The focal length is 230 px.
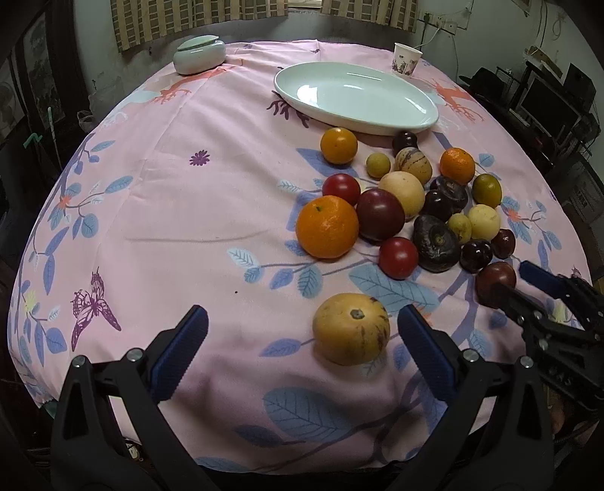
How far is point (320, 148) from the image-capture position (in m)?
0.22

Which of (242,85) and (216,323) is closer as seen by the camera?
(216,323)

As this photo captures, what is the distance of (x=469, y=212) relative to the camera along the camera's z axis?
0.598 ft

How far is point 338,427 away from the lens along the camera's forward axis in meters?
0.10

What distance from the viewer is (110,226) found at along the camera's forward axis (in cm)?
17.7

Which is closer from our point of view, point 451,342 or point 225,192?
point 451,342

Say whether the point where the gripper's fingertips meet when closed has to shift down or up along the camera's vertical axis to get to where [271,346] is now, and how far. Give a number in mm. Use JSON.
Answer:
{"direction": "down", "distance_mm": 32}

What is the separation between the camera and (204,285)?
15.7 centimetres

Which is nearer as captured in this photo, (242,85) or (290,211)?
(290,211)

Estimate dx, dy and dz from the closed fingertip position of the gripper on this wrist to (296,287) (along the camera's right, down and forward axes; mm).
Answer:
(-3, -2, 29)

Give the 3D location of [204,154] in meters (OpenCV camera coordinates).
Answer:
(-0.111, -0.097, 0.236)

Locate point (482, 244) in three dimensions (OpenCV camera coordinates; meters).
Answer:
(0.154, 0.005, 0.154)

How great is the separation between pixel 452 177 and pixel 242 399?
0.937ft

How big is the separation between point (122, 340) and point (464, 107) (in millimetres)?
659

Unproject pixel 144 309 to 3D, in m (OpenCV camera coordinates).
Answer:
(-0.120, 0.053, 0.142)

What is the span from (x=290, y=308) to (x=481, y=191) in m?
0.24

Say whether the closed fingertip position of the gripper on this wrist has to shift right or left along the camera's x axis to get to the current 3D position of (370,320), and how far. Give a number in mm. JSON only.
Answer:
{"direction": "right", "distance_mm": 38}

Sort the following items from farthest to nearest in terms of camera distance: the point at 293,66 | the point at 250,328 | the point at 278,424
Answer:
the point at 293,66, the point at 250,328, the point at 278,424

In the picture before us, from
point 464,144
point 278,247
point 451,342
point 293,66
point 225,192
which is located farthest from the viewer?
point 293,66

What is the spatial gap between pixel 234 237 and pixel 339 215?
0.279 ft

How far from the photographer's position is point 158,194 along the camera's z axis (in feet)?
0.67

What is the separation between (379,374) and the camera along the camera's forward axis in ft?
0.38

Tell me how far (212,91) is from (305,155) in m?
0.26

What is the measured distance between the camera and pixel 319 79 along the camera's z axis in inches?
13.39

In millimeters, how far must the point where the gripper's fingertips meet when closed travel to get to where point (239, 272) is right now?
57

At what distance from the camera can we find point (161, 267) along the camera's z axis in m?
0.16

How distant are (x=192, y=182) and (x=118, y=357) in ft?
0.58
